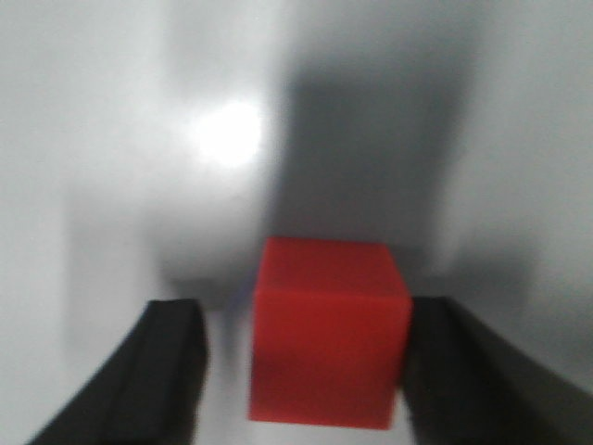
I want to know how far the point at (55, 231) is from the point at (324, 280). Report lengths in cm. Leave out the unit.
8.4
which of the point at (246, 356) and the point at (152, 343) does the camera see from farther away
point at (246, 356)
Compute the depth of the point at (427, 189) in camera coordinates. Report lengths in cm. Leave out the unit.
13.0
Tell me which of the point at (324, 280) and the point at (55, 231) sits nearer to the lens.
point at (324, 280)
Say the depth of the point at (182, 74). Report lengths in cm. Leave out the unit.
12.2
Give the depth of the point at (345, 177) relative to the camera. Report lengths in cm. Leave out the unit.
12.9
